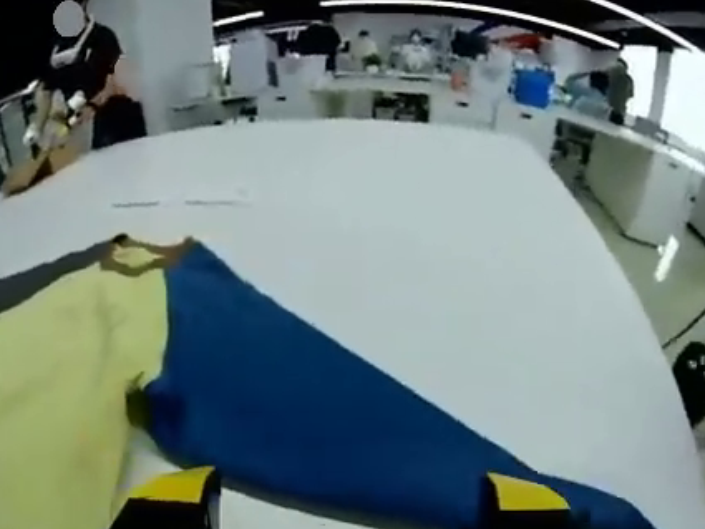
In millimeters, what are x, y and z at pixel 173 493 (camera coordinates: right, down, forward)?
(-50, 61, 72)

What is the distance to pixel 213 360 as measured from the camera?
0.21 m

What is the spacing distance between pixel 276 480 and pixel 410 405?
85mm

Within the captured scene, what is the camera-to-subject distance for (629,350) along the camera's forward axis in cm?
21.5

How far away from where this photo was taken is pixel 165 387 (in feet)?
0.55

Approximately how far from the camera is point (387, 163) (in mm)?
566

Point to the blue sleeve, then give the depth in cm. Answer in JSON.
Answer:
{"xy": [342, 427], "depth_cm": 17.1}

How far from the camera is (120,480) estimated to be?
5.32 inches

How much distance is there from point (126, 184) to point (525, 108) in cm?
213.8

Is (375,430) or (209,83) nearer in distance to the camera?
(375,430)

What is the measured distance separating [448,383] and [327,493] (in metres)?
0.10

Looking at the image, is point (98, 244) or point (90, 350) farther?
point (98, 244)

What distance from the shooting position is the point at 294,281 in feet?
0.97

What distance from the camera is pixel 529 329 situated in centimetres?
24.0

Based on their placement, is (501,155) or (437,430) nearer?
(437,430)

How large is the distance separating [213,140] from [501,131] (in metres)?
1.81

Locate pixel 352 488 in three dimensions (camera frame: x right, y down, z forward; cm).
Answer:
(0.1, 10.1, 13.6)

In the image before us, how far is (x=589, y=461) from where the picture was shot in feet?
0.47
